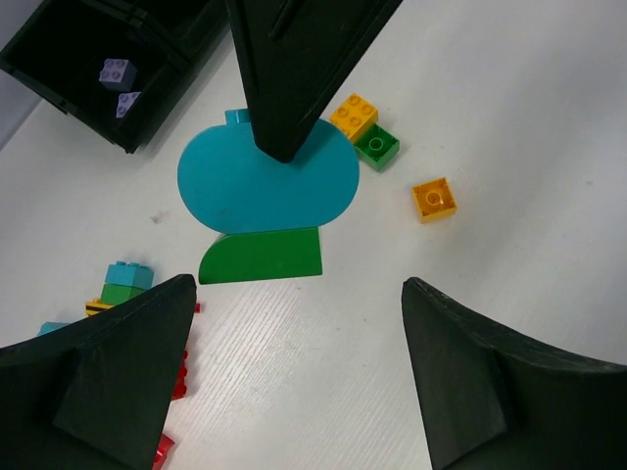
If the rounded teal lego at pixel [233, 188] stays put, does the green lego at pixel [377, 147] need a nudge closer to the camera or farther from the camera to meet it?
=> closer
Toward the lilac lego at pixel [119, 72], does the green brick at pixel [114, 294] need to move up or down in the image?
=> up
Looking at the rounded teal lego at pixel [233, 188], would the green brick at pixel [114, 294] have to come closer to the camera or go farther from it to end up there?
=> closer
The green lego at pixel [377, 147] won't move. To reach it, does the green brick at pixel [114, 294] go up or down in the image?
=> up
Are the fingers to the right of the rounded teal lego at pixel [233, 188]?
=> yes
For a robot that picked up the lilac lego at pixel [119, 72], which way would it carry it to reach the green lego at pixel [377, 147], left or right in the frame?
=> right
